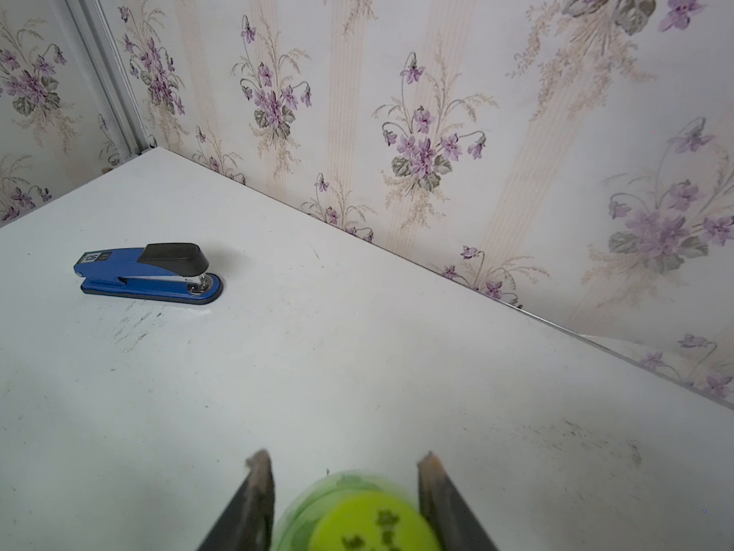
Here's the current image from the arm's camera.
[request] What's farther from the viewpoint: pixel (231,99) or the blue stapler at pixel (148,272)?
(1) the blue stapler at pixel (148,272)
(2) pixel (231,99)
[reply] 2
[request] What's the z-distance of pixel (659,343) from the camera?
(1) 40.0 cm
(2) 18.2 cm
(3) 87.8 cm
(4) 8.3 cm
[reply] 1
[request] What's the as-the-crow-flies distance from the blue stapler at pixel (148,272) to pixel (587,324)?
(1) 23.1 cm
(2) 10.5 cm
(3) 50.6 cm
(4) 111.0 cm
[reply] 3
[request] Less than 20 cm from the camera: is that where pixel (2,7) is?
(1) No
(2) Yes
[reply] 1
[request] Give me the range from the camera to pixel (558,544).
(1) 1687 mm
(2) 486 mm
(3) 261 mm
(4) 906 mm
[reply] 3
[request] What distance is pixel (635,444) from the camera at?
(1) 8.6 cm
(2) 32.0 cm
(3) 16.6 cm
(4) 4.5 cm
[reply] 2
